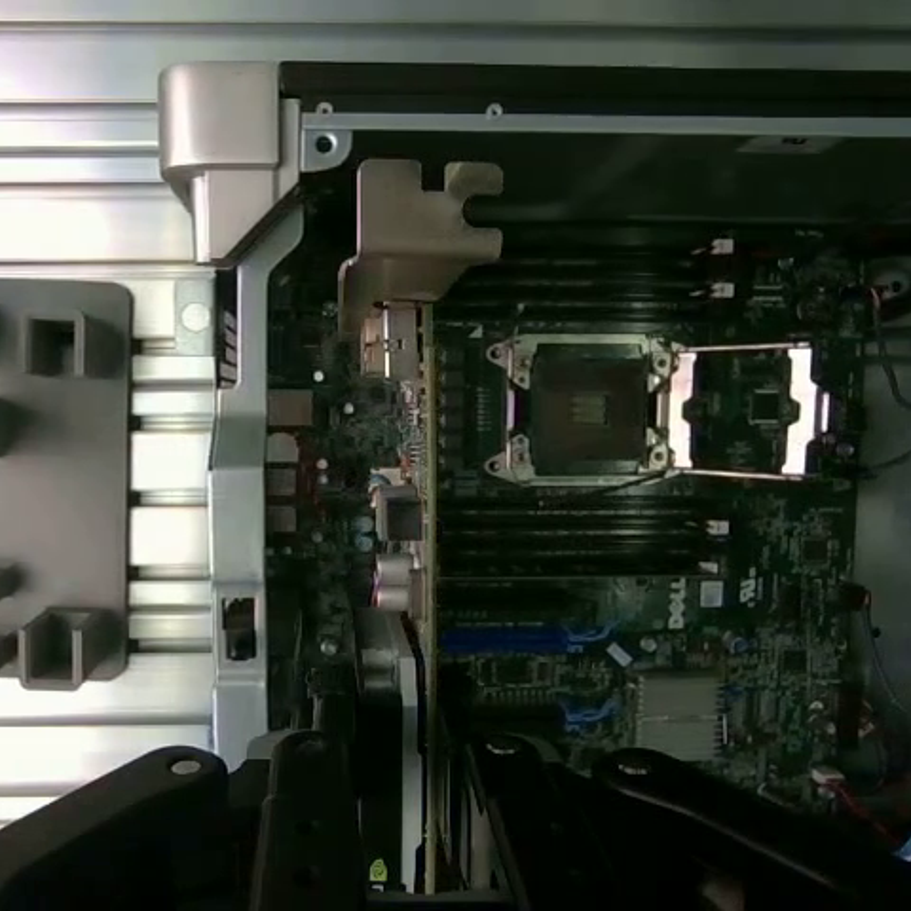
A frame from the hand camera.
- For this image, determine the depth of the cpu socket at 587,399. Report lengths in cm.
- 37.3 centimeters.
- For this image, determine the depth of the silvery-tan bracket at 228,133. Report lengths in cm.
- 21.7 centimeters.
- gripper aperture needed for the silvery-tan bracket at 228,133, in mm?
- 41 millimeters.
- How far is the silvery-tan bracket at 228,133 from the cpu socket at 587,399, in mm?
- 228 millimeters.
